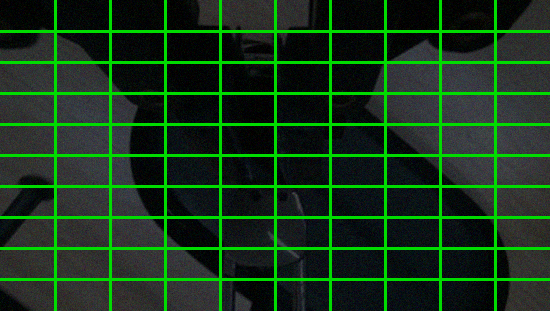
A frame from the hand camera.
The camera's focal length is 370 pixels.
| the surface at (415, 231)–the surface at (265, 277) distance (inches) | 4.7 |
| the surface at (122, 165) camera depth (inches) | 11.6 |
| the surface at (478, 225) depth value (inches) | 10.6 |
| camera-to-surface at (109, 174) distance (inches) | 11.7 |
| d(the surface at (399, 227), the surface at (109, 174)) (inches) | 8.9 |
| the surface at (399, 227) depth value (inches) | 10.9 |
